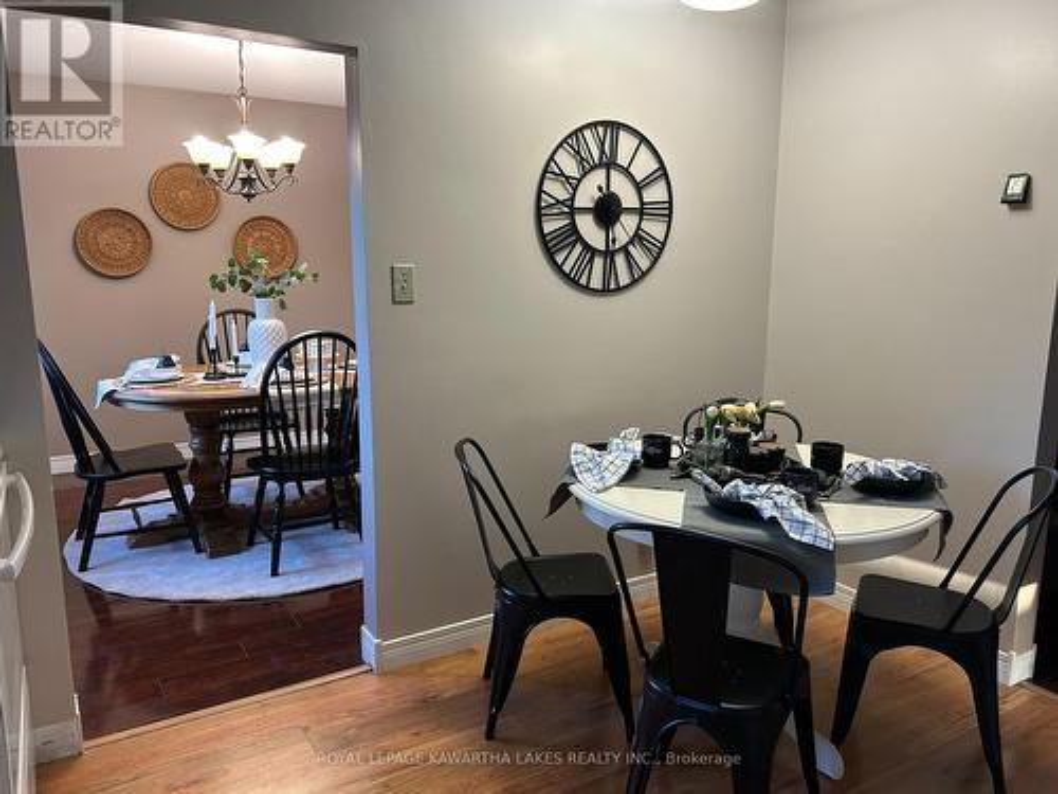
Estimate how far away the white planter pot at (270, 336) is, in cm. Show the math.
Edge pixels: (266, 298), (266, 365)
Physical size: about 33.0 cm
Size in pixels = 365 - 298 = 67 px
Focal length: about 760 px
Depth = focal length * physical size / size in pixels = 760 * 33.0 / 67 = 374.3 cm
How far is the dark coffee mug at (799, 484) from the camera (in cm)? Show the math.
Edge pixels: (782, 470), (817, 499)
Physical size: about 11.7 cm
Size in pixels = sqrt((817 - 782)^2 + (499 - 470)^2) = 45 px
Depth = focal length * physical size / size in pixels = 760 * 11.7 / 45 = 197.6 cm
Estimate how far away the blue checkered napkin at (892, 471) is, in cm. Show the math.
Edge pixels: (843, 474), (938, 473)
Physical size: about 24.9 cm
Size in pixels = sqrt((938 - 843)^2 + (474 - 473)^2) = 95 px
Depth = focal length * physical size / size in pixels = 760 * 24.9 / 95 = 199.2 cm
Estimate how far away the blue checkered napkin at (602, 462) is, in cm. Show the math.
Edge pixels: (571, 468), (642, 449)
Physical size: about 20.5 cm
Size in pixels = sqrt((642 - 571)^2 + (468 - 449)^2) = 73 px
Depth = focal length * physical size / size in pixels = 760 * 20.5 / 73 = 213.4 cm
